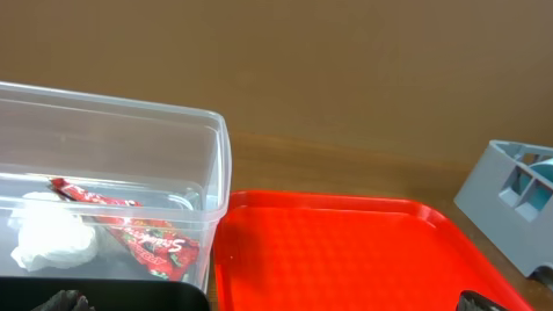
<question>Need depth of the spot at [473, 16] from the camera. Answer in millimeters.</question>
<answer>582 mm.</answer>
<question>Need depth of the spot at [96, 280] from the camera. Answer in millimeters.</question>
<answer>250 mm.</answer>
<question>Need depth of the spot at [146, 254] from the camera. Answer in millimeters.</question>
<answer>280 mm.</answer>
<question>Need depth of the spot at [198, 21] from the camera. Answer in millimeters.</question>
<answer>536 mm.</answer>
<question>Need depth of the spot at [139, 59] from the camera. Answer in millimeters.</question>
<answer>547 mm.</answer>
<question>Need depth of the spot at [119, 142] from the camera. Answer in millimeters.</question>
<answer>395 mm.</answer>
